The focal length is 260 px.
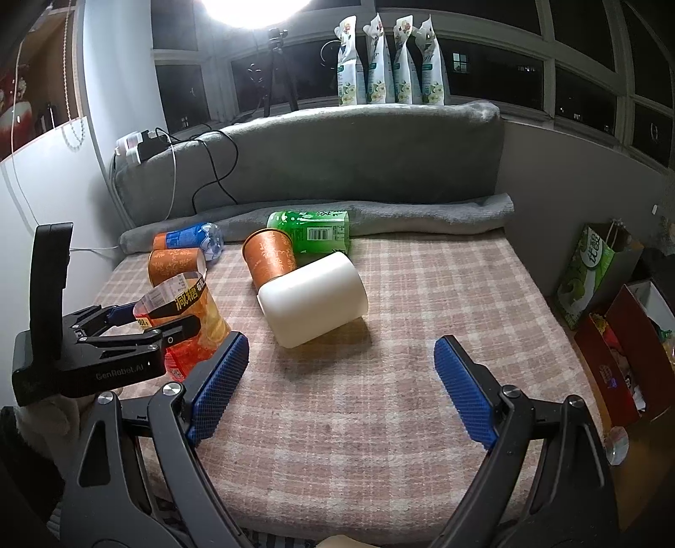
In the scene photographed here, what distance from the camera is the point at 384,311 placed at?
292 millimetres

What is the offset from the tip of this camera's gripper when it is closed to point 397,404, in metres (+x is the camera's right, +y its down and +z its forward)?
(0.050, 0.083, 0.071)

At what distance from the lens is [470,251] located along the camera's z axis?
35.3 cm

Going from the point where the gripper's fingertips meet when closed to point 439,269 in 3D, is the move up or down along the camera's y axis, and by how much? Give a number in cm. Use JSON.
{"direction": "up", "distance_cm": 3.4}

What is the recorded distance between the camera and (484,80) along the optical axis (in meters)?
0.829

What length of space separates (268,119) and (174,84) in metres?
0.809

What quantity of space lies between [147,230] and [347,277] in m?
0.494

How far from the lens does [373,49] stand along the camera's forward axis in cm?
40.7

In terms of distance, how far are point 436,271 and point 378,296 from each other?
0.090 meters

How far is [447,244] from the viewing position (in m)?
0.375

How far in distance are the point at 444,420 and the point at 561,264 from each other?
57.3cm

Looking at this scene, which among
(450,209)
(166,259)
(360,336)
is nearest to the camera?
(360,336)

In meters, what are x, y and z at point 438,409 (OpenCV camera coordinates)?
(0.087, 0.123, 0.188)

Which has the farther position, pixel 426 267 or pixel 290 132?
pixel 290 132

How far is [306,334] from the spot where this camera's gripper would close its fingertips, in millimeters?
120

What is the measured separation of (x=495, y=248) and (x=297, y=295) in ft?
1.005

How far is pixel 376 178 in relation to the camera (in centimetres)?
41.7

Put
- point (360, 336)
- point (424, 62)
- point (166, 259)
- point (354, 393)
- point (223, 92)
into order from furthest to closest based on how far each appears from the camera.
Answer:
point (223, 92) → point (424, 62) → point (166, 259) → point (360, 336) → point (354, 393)

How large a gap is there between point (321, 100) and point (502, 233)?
1005mm

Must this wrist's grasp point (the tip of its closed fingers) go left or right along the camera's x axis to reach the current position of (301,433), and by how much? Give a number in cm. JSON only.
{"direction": "left", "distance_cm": 3.3}

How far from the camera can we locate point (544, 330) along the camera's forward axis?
8.71 inches

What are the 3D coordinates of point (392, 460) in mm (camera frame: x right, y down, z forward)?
(43, 153, 161)

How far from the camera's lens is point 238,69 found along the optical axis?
901mm

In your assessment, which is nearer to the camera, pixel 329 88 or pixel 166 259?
pixel 166 259

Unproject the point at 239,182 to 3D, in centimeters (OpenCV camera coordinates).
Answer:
(-18.3, -15.6, 43.9)

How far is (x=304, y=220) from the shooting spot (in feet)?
1.191

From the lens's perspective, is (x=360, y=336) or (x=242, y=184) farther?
(x=242, y=184)
